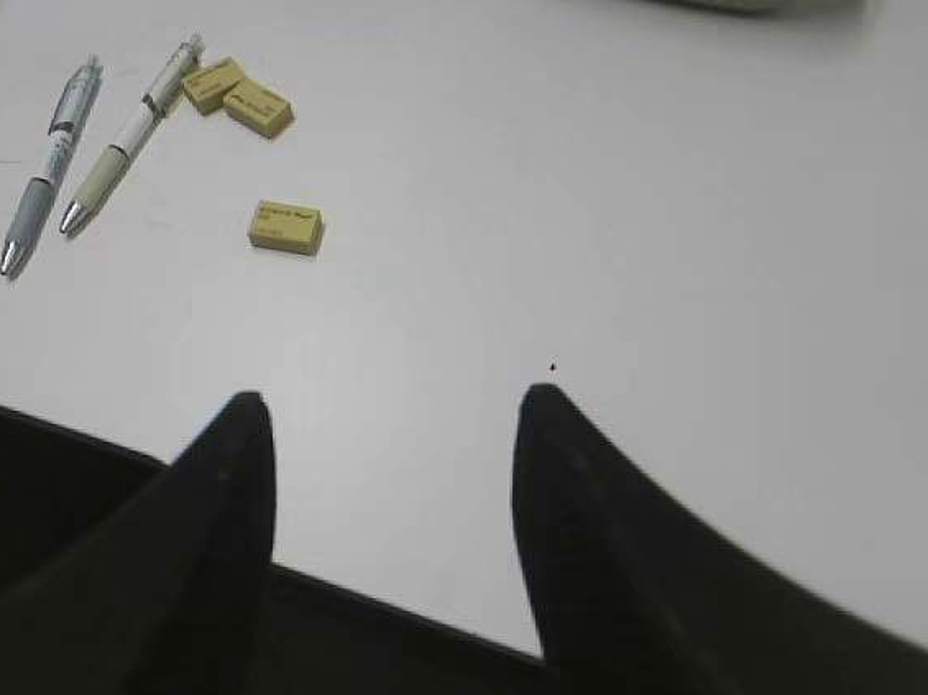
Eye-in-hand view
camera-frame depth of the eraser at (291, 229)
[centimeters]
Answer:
37.4 cm
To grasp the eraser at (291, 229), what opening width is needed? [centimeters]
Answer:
2.2 cm
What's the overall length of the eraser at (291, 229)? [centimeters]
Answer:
3.2 cm
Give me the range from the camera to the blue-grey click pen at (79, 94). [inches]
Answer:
16.7 in
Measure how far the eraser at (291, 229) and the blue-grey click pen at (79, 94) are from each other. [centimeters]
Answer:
14.9 cm
